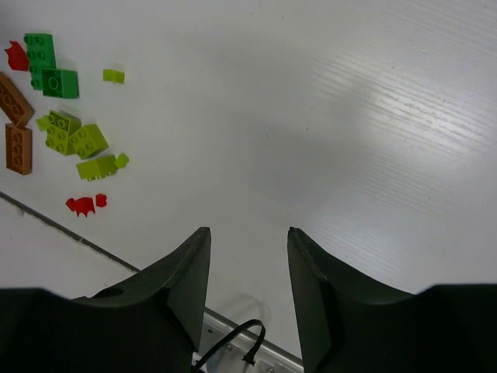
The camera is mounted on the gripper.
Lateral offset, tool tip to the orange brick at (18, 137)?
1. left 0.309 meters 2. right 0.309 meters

1.

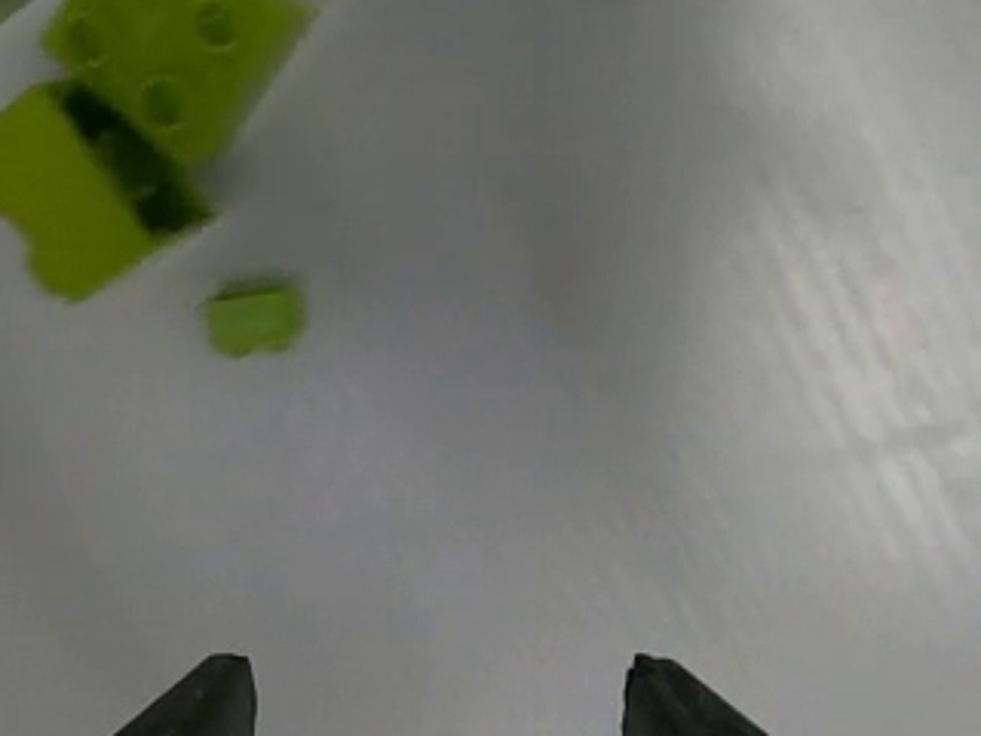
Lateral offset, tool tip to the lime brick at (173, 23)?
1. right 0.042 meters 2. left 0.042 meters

2.

